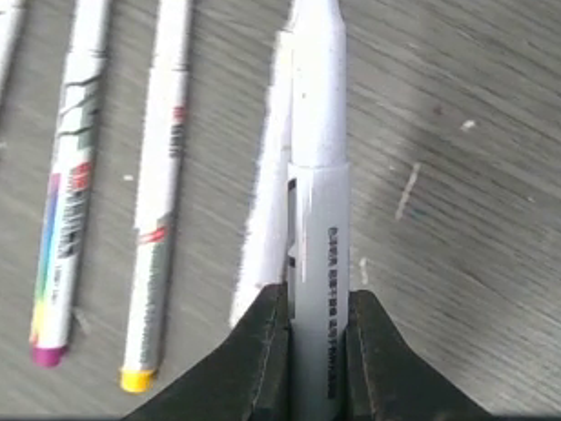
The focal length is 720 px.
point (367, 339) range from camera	0.109 metres.
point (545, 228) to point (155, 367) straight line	0.125 metres.
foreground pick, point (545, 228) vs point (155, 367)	Point (545, 228).
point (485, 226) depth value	0.195 metres.
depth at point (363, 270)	0.208 metres.
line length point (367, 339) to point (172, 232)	0.123 metres.
